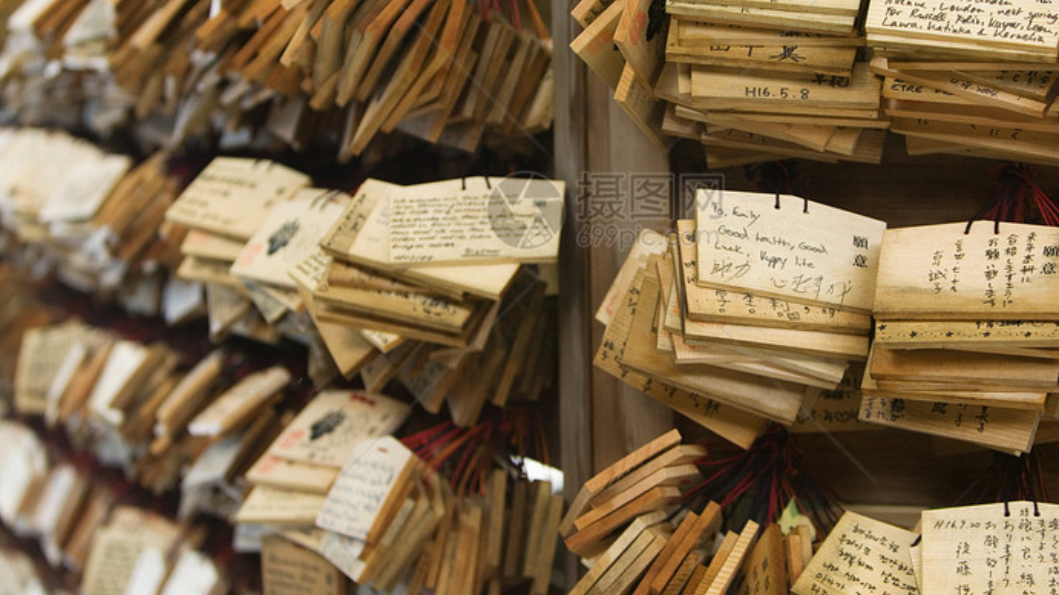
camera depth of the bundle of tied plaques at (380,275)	1.077 m.
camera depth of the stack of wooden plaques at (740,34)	0.949 m.
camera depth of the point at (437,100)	1.137 m.
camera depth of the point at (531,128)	1.148 m.
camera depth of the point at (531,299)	1.140 m.
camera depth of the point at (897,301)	0.923 m.
